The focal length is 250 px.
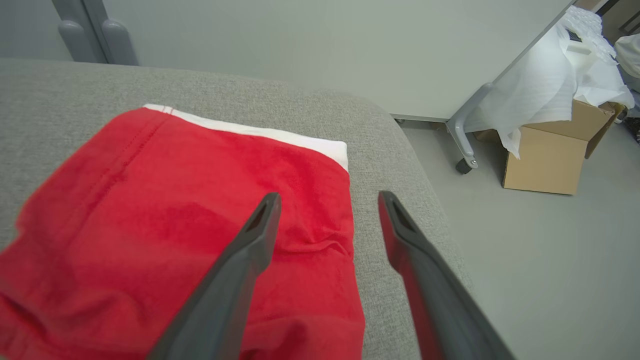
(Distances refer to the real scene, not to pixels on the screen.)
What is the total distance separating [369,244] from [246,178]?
0.351 ft

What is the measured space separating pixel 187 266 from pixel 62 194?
0.281 ft

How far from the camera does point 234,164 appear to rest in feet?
0.61

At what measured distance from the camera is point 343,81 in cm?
60.6

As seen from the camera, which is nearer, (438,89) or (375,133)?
(375,133)

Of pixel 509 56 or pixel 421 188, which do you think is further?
pixel 509 56

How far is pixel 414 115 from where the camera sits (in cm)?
78.2

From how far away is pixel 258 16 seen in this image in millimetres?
436

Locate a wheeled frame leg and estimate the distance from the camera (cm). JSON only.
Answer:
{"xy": [462, 135], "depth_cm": 83.7}

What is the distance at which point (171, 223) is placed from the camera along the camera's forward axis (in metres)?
0.15

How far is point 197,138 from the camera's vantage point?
19.0 cm

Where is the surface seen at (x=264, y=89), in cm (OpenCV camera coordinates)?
(-5.7, -9.1, 25.5)

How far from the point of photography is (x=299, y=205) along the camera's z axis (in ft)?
0.60

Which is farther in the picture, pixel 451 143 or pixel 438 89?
pixel 451 143

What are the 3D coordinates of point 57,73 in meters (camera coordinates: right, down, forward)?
(-0.212, -0.084, 0.187)

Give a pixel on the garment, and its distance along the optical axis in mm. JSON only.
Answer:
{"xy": [190, 225], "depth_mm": 153}

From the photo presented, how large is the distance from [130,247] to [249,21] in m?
0.44

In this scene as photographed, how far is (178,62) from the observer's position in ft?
1.60

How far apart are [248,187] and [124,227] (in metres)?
0.08

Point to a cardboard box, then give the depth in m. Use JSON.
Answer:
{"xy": [545, 159], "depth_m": 0.870}
